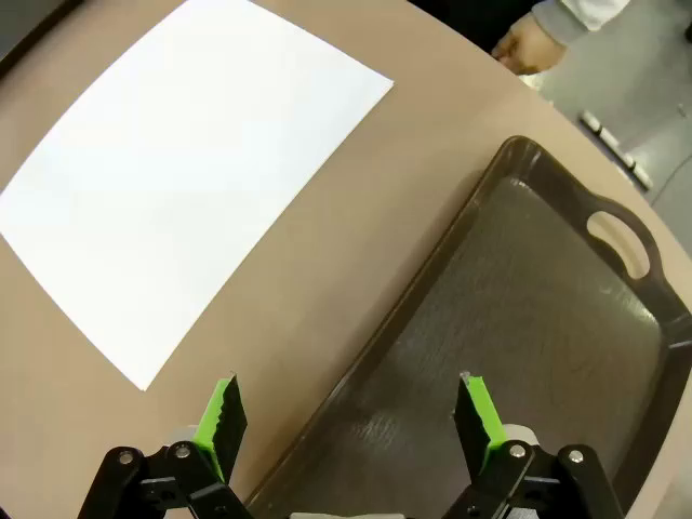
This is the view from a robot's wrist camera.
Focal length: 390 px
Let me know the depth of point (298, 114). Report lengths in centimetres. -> Approximately 27.6 cm
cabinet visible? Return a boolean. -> False
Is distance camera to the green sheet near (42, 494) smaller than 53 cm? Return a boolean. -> I can't find the green sheet in this picture.
